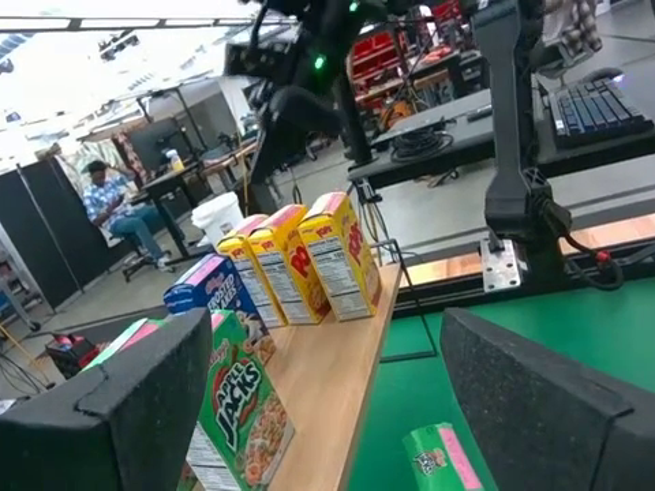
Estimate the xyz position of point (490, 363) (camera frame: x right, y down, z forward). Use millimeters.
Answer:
(31, 23, 87)

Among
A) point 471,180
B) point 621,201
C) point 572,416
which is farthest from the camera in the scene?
point 471,180

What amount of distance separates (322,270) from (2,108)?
210.16 inches

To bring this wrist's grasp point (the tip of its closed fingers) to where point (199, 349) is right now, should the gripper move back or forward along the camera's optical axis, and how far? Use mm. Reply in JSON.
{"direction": "back", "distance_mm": 18}

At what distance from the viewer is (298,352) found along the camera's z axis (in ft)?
1.535

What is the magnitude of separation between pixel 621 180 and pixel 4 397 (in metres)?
4.332

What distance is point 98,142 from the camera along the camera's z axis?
474.0cm

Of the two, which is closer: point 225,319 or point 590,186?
point 225,319

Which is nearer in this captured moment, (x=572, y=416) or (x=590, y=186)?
(x=572, y=416)

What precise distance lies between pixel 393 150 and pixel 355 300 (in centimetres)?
74.9

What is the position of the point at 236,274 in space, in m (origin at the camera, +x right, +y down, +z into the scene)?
(-0.096, 0.031, 0.458)

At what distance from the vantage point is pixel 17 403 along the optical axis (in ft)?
8.610

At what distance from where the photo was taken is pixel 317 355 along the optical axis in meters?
0.449

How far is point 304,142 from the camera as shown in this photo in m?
0.446

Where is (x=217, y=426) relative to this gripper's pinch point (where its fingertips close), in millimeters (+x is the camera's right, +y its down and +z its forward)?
(-73, 99, 173)

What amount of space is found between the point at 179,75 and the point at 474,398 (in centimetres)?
550.4

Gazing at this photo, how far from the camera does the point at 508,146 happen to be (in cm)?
60.6

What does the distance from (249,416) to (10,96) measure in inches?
215.22

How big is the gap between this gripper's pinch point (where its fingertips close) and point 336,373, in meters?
0.318

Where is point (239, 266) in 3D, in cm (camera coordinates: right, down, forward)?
(-10.3, 2.5, 50.6)

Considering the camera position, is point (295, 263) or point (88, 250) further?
point (88, 250)

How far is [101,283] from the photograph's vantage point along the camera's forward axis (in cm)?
506.6

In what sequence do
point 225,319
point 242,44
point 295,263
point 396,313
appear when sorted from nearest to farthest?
1. point 225,319
2. point 242,44
3. point 295,263
4. point 396,313

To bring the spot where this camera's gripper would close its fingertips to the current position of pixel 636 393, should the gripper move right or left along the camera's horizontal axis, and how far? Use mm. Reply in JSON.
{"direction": "right", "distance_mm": 45}

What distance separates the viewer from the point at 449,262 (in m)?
0.821

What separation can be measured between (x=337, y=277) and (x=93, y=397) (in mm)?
407

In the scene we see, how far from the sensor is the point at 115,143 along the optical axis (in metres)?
4.747
